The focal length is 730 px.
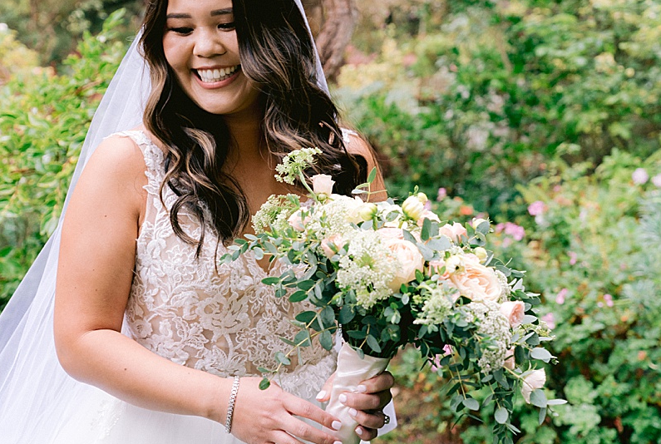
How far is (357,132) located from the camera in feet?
6.68

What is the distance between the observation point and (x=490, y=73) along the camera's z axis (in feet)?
16.9

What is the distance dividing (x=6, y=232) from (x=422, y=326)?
2.57 meters

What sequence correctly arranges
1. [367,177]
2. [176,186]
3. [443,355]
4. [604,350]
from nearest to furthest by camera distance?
[443,355] < [176,186] < [367,177] < [604,350]

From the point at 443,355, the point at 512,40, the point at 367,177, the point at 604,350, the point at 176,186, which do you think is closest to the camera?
the point at 443,355

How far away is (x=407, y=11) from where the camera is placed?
7.27 m

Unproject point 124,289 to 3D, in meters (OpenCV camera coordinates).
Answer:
(-0.45, 0.15, 1.57)

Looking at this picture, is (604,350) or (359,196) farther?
(604,350)

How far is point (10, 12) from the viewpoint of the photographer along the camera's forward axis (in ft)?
22.1

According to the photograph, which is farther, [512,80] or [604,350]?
[512,80]

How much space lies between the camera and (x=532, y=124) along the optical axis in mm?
5348

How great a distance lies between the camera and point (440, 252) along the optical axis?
1368 millimetres

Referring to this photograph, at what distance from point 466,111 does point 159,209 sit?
390 cm

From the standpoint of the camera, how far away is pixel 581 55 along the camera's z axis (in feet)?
16.9

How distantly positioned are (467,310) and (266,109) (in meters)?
0.77

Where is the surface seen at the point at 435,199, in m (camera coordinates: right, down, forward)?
(0.70, -0.16, 5.06)

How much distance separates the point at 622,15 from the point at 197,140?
436 cm

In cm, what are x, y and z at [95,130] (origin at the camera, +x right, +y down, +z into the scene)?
(-64, -25, 195)

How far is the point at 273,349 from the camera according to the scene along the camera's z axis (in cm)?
175

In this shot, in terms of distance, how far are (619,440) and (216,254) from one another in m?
2.76

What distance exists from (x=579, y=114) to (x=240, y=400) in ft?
13.4

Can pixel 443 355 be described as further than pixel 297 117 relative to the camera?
No

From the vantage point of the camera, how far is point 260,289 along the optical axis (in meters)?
1.69
